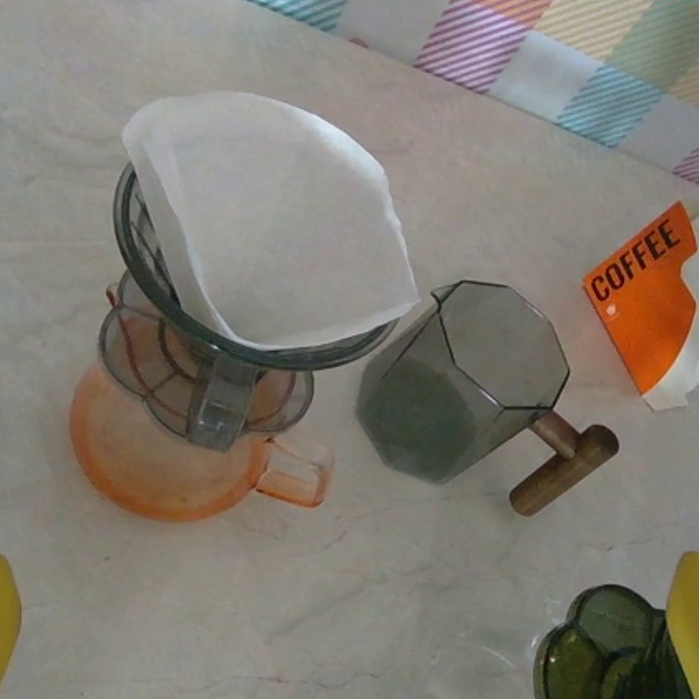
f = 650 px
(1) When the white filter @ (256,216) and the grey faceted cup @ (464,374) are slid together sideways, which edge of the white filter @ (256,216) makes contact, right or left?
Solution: right
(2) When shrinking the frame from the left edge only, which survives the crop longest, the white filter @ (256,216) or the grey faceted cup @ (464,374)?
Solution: the grey faceted cup
